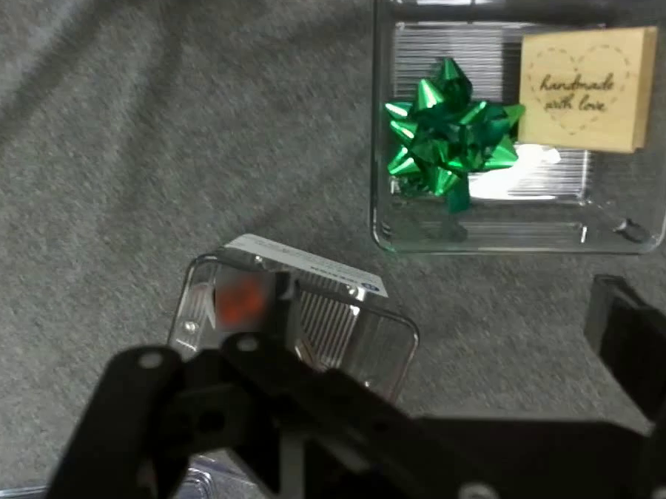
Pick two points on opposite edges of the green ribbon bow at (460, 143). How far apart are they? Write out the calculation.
Real size ~ 6.1 cm
Endpoints: (397, 101), (499, 169)
Apparent size = sqrt((499 - 397)**2 + (169 - 101)**2) = 123 px
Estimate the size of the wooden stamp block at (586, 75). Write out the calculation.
Real size ~ 5.1 cm
Endpoints: (580, 148), (590, 30)
Apparent size = sqrt((590 - 580)**2 + (148 - 30)**2) = 118 px
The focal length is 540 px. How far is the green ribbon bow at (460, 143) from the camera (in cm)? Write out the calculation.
Distance = focal length * real size / apparent size = 540 * 6.1 / 123 = 26.8 cm
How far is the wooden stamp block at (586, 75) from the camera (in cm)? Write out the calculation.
Distance = focal length * real size / apparent size = 540 * 5.1 / 118 = 23.3 cm
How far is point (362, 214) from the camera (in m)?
0.299
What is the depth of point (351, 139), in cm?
28.8
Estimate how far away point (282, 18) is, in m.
0.271
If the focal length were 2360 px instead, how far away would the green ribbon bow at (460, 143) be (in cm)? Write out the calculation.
Distance = focal length * real size / apparent size = 2360 * 6.1 / 123 = 117.0 cm
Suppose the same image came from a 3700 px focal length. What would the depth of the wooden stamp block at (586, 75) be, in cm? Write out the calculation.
Distance = focal length * real size / apparent size = 3700 * 5.1 / 118 = 159.9 cm
